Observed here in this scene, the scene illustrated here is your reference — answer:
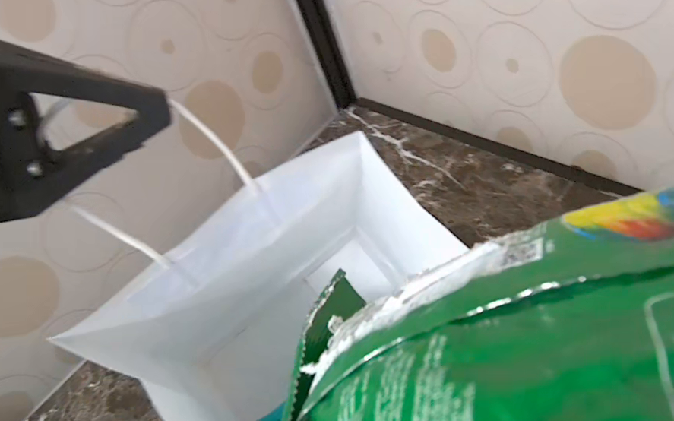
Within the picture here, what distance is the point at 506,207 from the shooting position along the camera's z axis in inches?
23.79

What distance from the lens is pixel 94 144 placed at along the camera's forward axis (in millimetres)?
255

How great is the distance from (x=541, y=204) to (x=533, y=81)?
0.446 feet

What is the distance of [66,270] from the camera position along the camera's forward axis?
2.260 ft

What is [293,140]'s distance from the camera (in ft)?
2.888

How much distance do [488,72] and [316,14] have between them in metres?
0.289

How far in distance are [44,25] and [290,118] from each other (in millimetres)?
365

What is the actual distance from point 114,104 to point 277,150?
0.618m

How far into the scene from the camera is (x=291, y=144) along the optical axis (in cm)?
88.0

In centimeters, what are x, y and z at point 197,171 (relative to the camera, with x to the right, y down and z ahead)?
(-20.2, -5.0, 77.3)

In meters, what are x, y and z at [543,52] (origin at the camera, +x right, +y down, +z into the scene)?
(0.233, -0.162, 0.577)

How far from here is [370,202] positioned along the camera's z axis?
316mm

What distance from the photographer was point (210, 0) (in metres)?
0.713

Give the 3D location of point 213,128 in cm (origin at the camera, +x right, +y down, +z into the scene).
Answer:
(-17.8, -10.8, 77.2)

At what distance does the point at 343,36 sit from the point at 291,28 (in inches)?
3.16

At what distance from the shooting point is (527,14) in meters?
0.563

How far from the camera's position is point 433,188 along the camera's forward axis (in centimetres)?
66.8
